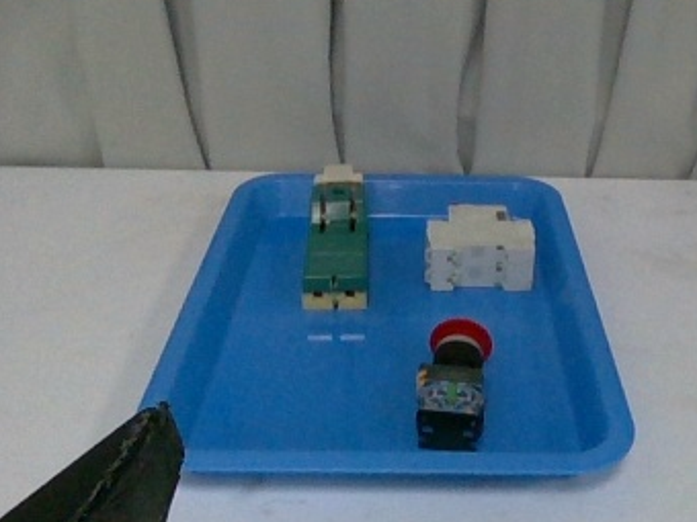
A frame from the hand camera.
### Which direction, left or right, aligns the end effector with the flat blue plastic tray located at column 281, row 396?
left

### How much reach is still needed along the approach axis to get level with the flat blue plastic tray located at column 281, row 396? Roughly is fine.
0.30 m

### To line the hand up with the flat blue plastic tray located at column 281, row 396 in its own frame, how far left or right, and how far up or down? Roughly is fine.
left: 0.09 m, down: 0.25 m

